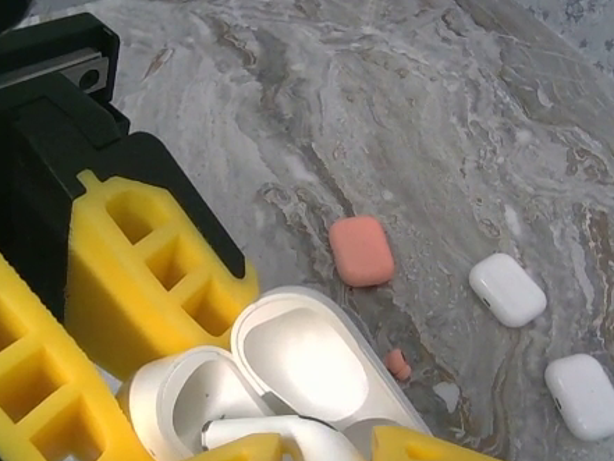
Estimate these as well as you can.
Without touching the camera, which way should the white charging case at [584, 393] be moved sideways so that it's centred horizontally in the frame?
=> left
Is the width of the white charging case at [584, 393] shorter than 2 centimetres? Reply YES or NO.
=> NO
